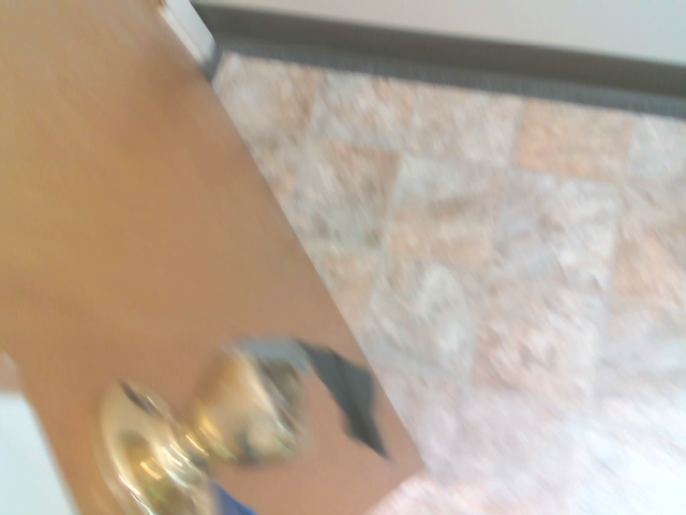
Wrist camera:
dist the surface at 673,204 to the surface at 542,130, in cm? 27.6cm
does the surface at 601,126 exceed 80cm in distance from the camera yep
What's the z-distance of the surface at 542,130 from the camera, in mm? 1286mm
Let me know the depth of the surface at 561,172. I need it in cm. 125.6cm
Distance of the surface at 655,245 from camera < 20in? nope
